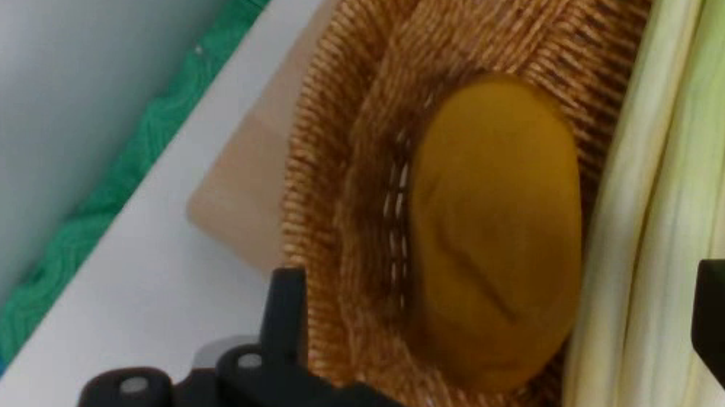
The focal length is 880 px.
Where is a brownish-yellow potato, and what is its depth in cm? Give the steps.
Location: (493, 227)
Edges: (486, 394), (502, 75)
Span in pixels = sqrt((502 - 486)**2 + (394 - 75)**2) = 319 px
True span ~ 9.1 cm
Depth = focal length * true span / span in pixels = 880 * 9.1 / 319 = 25.1 cm
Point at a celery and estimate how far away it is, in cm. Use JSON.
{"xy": [703, 133], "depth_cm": 24.6}
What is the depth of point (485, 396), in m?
0.277
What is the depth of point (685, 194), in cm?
24.3
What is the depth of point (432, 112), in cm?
25.7
